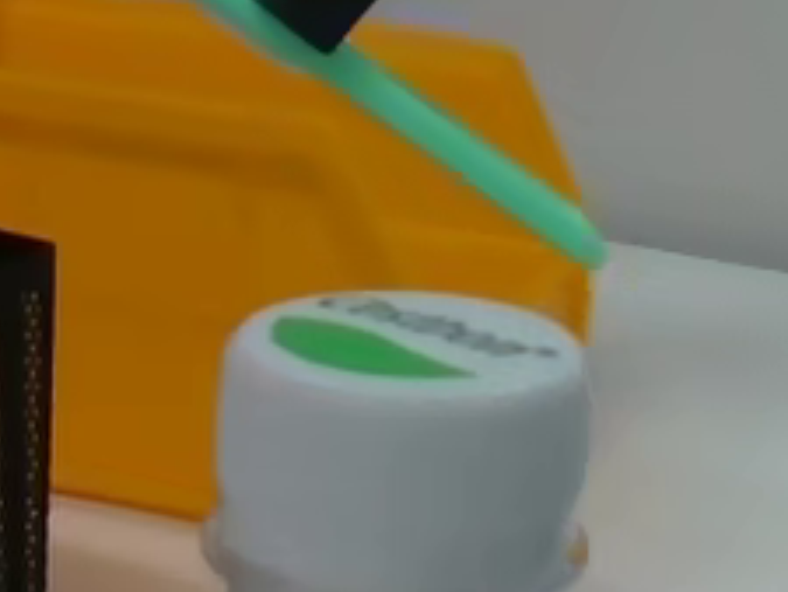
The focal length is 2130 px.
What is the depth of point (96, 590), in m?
0.535
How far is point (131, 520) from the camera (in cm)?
57.9
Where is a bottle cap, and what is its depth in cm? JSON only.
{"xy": [401, 429], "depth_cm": 17.2}
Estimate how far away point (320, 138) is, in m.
0.534
